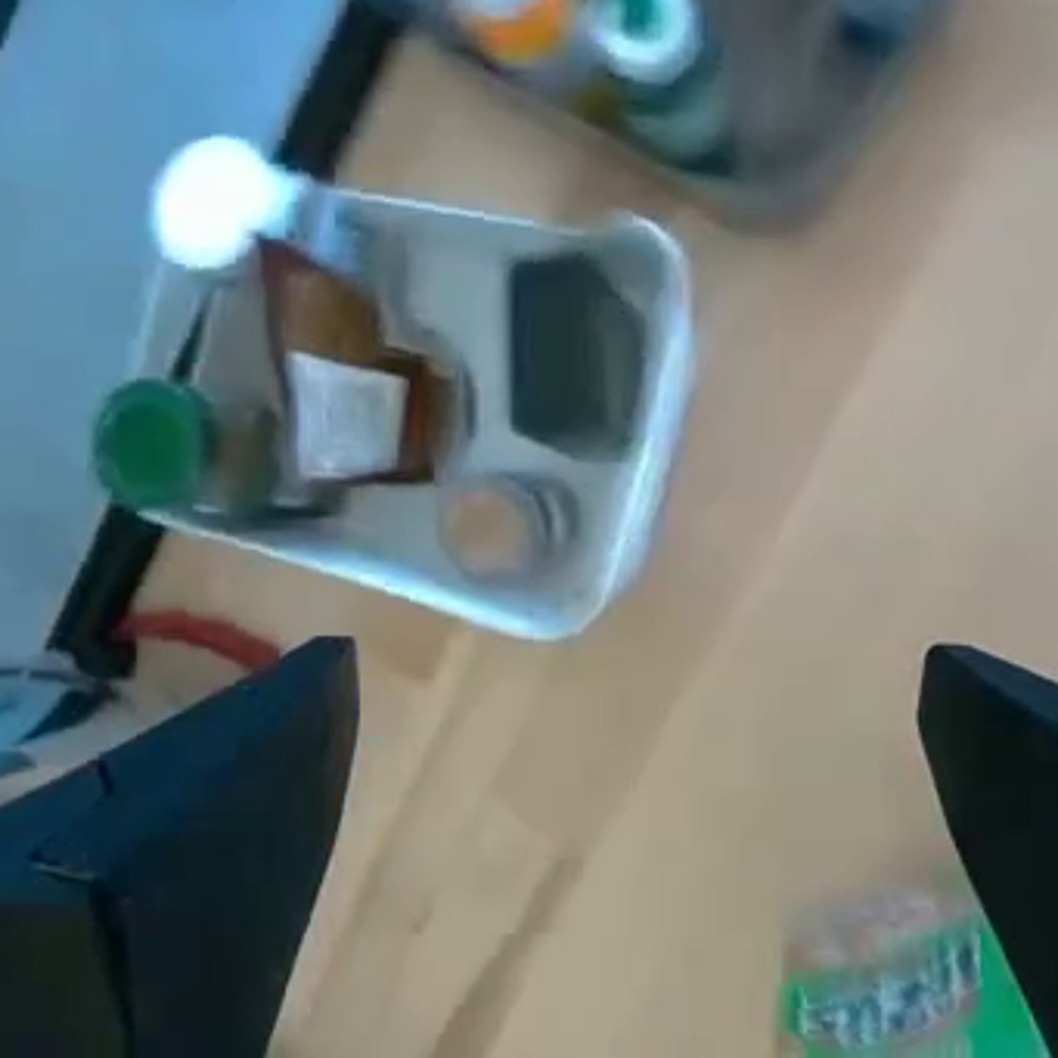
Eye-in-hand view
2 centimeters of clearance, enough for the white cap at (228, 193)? no
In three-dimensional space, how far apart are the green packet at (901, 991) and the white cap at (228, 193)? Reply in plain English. That's roughly 36.2 centimeters.
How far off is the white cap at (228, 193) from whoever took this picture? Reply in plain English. That's 32.2 centimeters.
